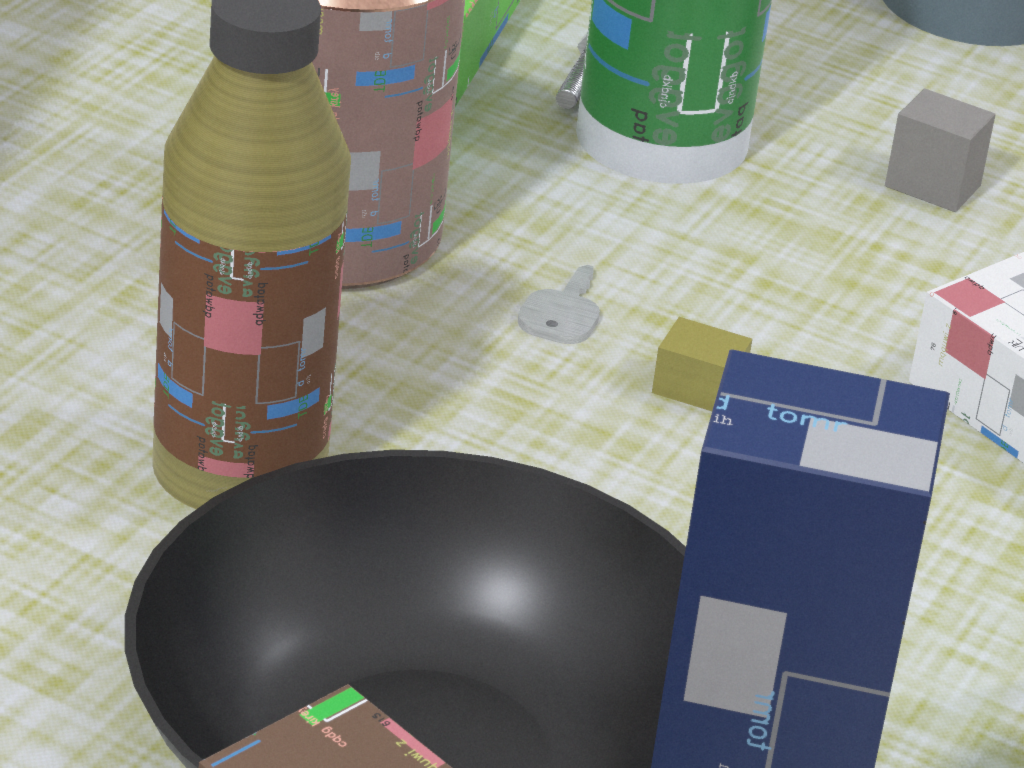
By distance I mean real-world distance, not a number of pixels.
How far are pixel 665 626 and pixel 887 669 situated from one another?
0.19 m

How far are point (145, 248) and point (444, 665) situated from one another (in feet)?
0.75

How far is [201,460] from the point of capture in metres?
0.96

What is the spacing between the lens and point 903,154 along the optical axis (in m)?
1.14

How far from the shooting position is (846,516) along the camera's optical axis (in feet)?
2.29

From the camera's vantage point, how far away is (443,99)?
3.433ft

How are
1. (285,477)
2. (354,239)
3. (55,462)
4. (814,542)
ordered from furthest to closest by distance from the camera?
(354,239)
(55,462)
(285,477)
(814,542)

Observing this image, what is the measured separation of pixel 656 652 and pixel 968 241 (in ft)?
0.94

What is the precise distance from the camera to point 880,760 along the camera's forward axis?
0.91 meters

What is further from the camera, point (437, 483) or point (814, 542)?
point (437, 483)

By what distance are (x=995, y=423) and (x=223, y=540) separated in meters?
0.27

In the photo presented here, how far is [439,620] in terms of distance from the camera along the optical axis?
36.36 inches

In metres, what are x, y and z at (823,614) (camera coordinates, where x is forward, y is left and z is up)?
(0.713, -0.068, -0.050)

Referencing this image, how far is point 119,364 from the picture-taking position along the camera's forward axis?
1.02 m

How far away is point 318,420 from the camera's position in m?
0.96

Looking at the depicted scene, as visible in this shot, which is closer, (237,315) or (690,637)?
(690,637)

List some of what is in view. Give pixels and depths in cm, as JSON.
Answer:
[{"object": "block", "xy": [939, 149], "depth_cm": 113.5}]

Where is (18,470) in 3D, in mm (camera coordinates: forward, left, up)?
(976, 147, -26)
